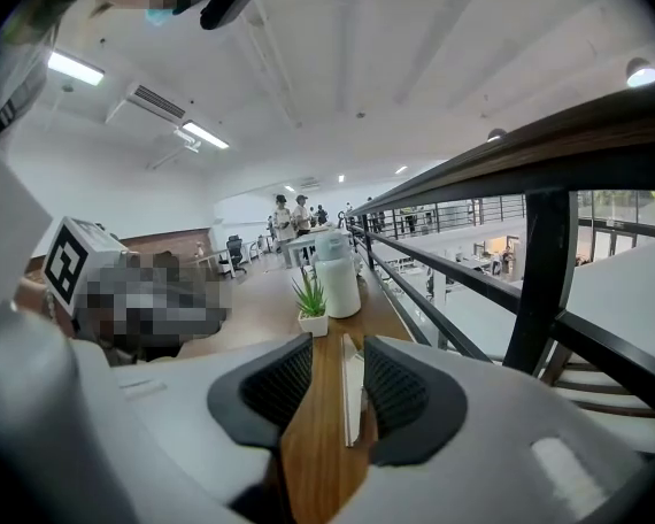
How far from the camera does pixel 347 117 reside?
10.247 ft

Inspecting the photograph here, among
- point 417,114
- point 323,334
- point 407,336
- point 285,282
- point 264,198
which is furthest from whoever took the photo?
point 264,198

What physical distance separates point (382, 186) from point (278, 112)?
3026mm

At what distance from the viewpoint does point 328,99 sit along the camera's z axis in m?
2.60

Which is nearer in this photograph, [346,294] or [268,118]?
[346,294]

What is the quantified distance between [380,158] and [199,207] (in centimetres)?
482.9

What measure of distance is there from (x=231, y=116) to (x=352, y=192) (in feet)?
10.74

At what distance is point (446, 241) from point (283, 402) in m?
4.38

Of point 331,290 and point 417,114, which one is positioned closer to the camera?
point 331,290

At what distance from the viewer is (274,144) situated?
11.667ft

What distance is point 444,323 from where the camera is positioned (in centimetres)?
42.0

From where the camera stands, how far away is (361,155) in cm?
357.4

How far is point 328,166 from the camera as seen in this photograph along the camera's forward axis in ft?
12.38

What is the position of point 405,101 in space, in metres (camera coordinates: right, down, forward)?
(1.610, -3.369, 2.687)

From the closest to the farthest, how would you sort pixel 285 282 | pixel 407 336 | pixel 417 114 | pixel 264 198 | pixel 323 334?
pixel 407 336, pixel 323 334, pixel 285 282, pixel 417 114, pixel 264 198

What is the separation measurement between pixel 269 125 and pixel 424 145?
3575 millimetres

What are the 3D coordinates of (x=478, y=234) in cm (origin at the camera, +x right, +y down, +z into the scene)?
(357.7, -60.9, 334.3)

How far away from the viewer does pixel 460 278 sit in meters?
0.31

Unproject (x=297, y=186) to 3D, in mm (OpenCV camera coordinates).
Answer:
(-823, -2001, 4426)

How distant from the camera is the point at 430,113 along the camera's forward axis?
9.172 feet

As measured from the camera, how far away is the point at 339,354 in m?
0.26

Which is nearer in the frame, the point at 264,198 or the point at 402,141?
the point at 402,141

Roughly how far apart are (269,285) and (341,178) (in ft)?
13.71
